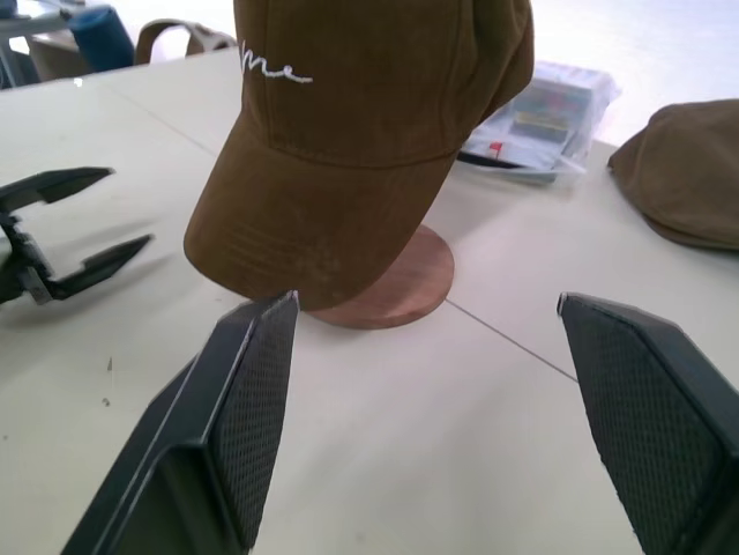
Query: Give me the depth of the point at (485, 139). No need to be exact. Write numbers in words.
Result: Five hundred fifteen millimetres
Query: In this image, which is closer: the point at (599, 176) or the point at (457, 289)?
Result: The point at (457, 289)
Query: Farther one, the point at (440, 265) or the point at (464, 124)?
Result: The point at (440, 265)
